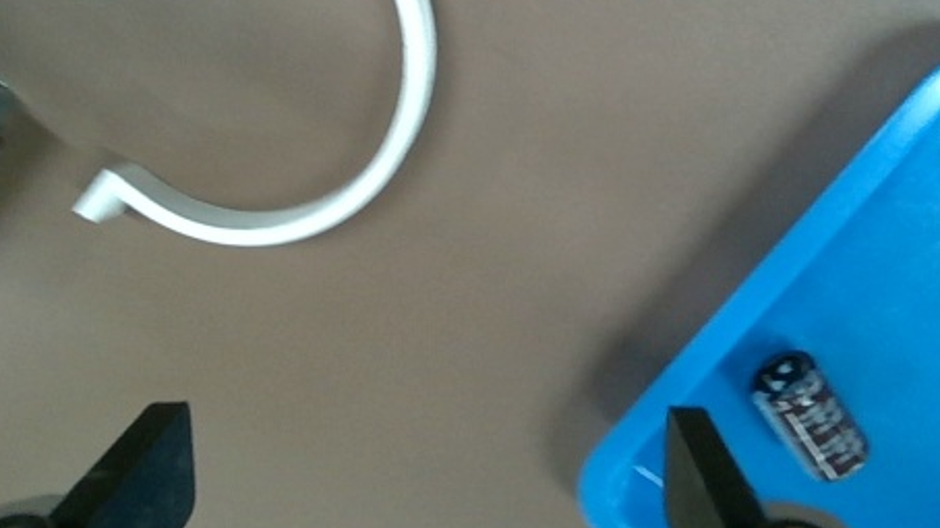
The width across the electrolytic capacitor @ (x=796, y=400) works out to 2.7 cm.
At full length, the electrolytic capacitor @ (x=796, y=400) measures close to 5.4 cm.
From the viewpoint of this photo, the electrolytic capacitor @ (x=796, y=400) is 31.9 cm away.
The photo places the white curved bracket @ (x=125, y=187) at a depth of 33.3 cm.
